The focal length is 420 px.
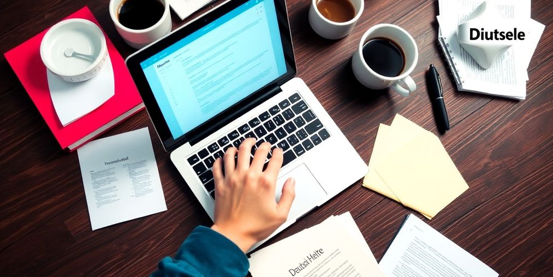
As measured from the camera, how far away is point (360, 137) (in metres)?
0.84

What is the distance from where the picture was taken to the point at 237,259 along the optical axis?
0.67m

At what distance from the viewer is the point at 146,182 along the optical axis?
783mm

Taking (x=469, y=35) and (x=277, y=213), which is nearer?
(x=277, y=213)

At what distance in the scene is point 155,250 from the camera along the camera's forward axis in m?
0.77

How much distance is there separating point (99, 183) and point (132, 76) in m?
0.26

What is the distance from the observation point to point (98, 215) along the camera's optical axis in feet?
2.51

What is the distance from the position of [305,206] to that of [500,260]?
399 mm

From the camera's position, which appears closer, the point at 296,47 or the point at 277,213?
the point at 277,213

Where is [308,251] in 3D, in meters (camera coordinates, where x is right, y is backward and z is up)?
(0.06, -0.77, -0.20)

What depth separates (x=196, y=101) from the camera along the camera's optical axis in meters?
0.73

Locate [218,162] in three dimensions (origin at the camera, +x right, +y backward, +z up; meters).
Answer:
(-0.10, -0.74, -0.04)

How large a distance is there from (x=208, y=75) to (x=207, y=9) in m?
0.21

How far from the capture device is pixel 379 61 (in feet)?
2.69

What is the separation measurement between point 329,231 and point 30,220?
0.54 metres

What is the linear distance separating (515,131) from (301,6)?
51 cm

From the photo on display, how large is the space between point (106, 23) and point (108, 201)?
0.35 m

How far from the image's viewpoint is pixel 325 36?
33.6 inches

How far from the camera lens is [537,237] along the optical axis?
840mm

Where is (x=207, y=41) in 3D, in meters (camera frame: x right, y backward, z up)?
(-0.11, -0.66, 0.15)
